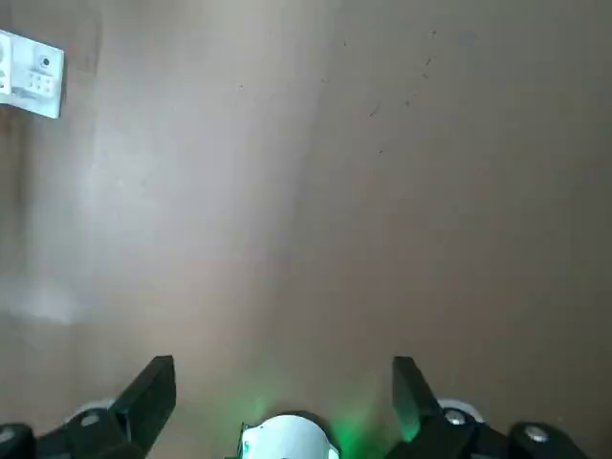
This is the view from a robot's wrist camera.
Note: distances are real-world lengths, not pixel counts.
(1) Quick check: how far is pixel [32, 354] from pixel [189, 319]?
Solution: Roughly 32.1 cm.
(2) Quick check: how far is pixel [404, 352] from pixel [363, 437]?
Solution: Roughly 19.9 cm.
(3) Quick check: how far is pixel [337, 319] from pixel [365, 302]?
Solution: Roughly 5.8 cm.
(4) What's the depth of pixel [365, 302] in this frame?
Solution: Roughly 61.9 cm.
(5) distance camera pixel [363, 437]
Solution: Roughly 69.8 cm.
